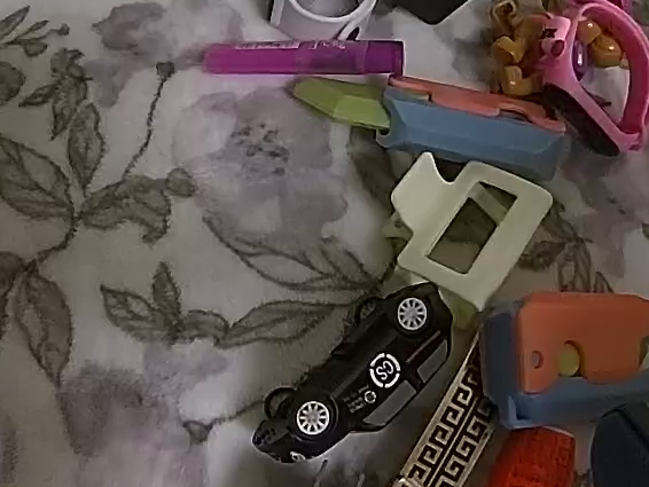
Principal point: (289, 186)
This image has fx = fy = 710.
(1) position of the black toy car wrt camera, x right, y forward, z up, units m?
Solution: [0.032, 0.207, -0.039]
